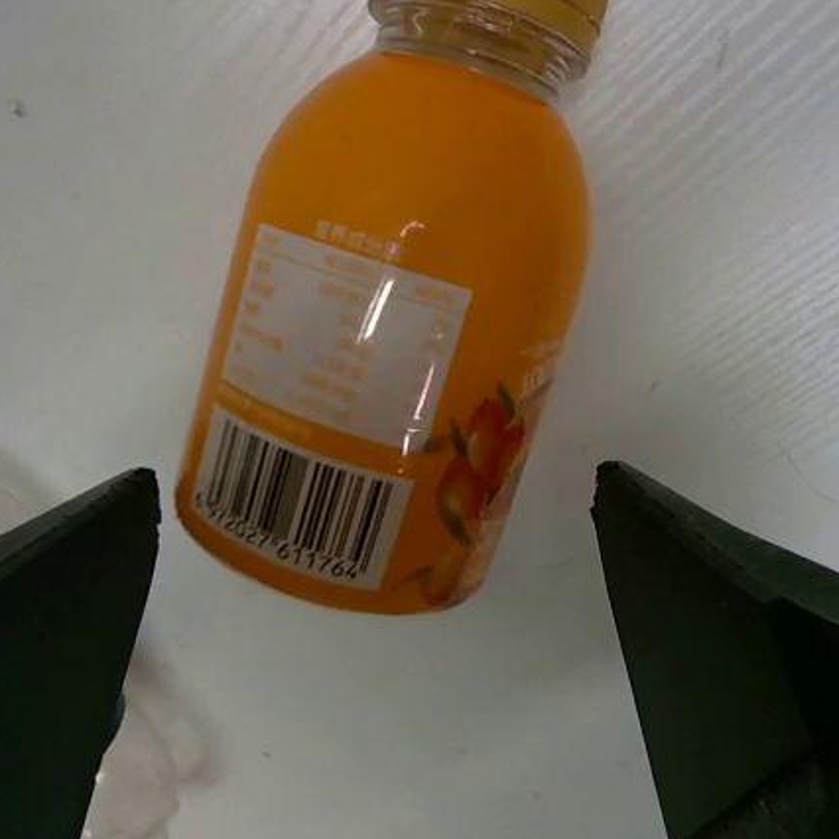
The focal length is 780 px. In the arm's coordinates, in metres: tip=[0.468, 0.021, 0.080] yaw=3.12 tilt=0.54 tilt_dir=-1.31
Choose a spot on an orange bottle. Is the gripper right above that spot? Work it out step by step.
Orange bottle: at (459, 182)
Spot straight below the gripper: (376, 482)
Gap right in the image ≈ 0.016 m
Gap up in the image ≈ 0.057 m
Image right, in the arm's axes = (cos(yaw), sin(yaw)) = (cos(3.12), sin(3.12)) = (-1.000, 0.022)
Image up, in the arm's axes = (-sin(yaw), cos(yaw)) = (-0.022, -1.000)
Move = gap right × image right + gap up × image up = 0.016 × (-1.000, 0.022) + 0.057 × (-0.022, -1.000) = (-0.017, -0.057) m
New position = tip + move = (0.468, 0.021) + (-0.017, -0.057) = (0.451, -0.036) m
Length of the move = √((-0.017)² + (-0.057)²) = 0.059 m
Lined up (within 0.02 m)? 0.059 ≥ 0.02, so no
